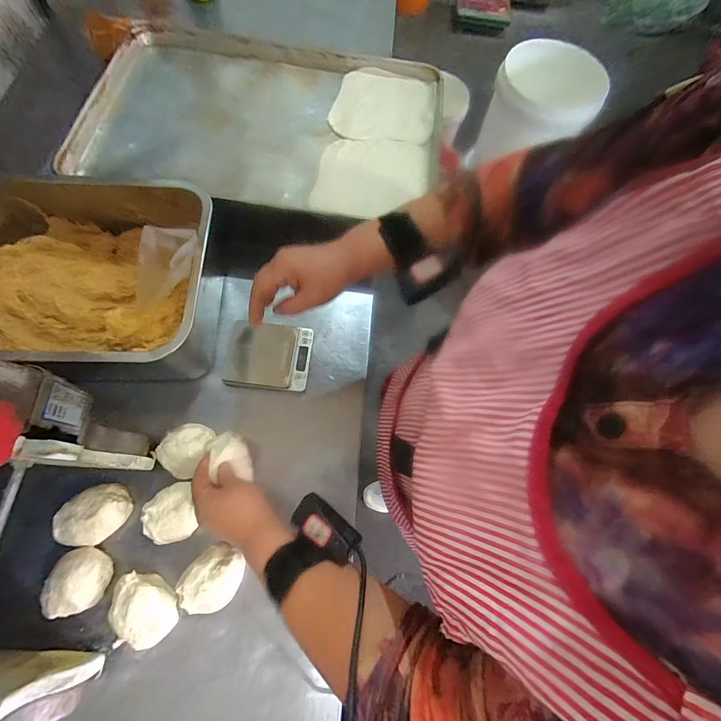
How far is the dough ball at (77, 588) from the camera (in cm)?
42.6
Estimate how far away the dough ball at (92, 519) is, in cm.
45.2
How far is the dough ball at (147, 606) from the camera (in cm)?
42.0
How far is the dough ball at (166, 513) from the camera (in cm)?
46.1
